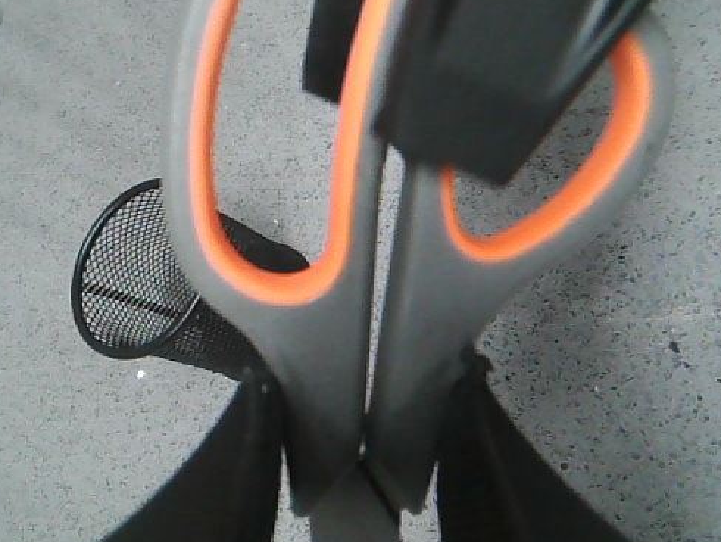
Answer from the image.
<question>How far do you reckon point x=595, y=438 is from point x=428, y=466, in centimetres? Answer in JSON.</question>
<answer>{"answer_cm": 22.1}</answer>
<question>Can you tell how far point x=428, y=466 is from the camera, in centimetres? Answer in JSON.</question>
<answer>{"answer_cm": 11.8}</answer>
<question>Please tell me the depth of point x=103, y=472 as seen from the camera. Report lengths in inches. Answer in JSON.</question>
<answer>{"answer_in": 17.1}</answer>
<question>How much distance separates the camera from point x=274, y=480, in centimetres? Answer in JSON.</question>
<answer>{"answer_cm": 9.7}</answer>
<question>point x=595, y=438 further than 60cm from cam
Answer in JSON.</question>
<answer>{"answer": false}</answer>
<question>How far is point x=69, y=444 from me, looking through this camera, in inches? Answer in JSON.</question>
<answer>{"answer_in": 17.9}</answer>
